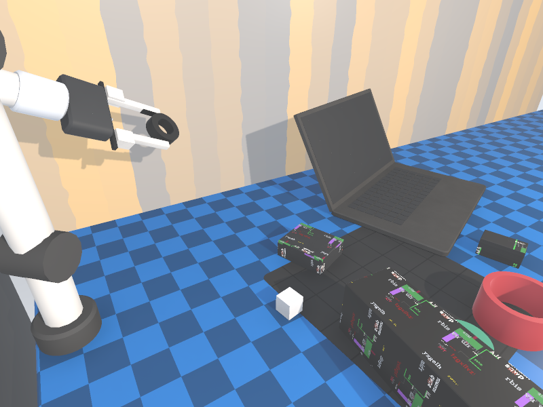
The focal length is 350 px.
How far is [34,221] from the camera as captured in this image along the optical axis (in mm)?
346

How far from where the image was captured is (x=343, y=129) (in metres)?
0.770

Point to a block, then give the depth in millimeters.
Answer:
(289,303), 457 millimeters

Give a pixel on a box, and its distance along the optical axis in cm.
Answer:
(501, 248), 56.7 cm

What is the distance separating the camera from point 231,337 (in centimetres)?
44.1

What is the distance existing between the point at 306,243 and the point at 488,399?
0.318 meters

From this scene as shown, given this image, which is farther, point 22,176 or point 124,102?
point 124,102

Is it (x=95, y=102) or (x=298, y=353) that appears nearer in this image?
(x=298, y=353)

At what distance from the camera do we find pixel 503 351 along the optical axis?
42.6 centimetres

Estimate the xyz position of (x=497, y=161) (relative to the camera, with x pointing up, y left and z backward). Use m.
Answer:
(0.119, -0.631, -0.967)

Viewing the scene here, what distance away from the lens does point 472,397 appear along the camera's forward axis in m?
0.295

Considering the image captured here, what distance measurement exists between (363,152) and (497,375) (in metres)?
0.573

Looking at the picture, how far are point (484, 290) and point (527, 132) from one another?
1.029m

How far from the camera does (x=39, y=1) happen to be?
20.71 inches

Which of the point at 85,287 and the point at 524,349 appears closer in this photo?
the point at 524,349

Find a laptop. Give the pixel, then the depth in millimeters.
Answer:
(380, 180), 818 millimeters

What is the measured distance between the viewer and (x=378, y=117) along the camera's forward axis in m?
0.895

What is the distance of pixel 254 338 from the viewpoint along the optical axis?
440 mm

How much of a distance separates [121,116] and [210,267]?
1.115ft

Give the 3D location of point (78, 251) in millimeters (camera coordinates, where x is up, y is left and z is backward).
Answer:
(-55, 222, -398)
